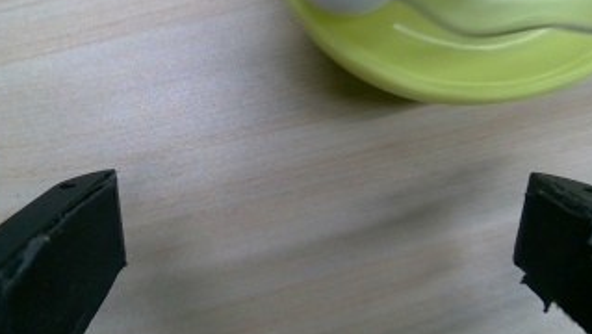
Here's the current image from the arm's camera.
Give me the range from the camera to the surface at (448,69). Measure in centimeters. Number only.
8
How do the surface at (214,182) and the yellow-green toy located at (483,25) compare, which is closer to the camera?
yellow-green toy located at (483,25)
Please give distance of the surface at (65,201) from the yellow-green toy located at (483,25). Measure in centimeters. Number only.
8
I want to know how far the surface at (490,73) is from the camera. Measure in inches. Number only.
3
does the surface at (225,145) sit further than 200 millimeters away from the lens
no
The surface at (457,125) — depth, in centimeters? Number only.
12
